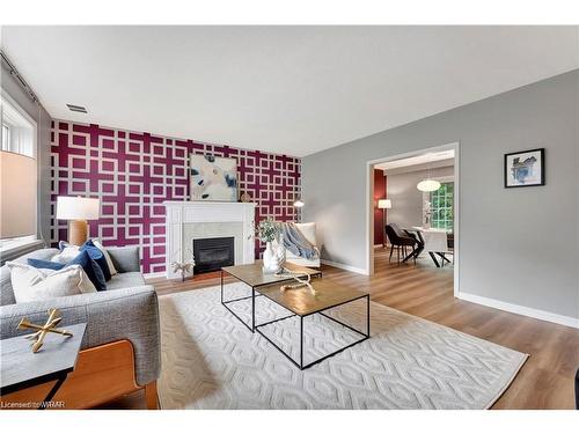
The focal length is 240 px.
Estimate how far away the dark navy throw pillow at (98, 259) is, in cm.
214.6
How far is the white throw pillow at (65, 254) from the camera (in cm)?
200.3
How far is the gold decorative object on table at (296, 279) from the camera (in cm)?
225.2
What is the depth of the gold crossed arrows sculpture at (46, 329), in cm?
90.5
